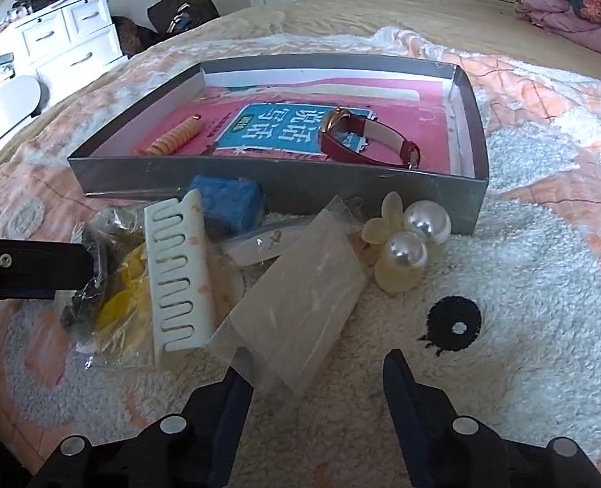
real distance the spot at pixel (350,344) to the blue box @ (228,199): 10.1 centimeters
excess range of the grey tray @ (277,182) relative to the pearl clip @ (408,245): 4.5 centimeters
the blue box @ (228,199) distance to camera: 18.8 centimeters
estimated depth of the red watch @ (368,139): 26.1 centimeters
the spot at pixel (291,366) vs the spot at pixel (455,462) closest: the spot at pixel (455,462)
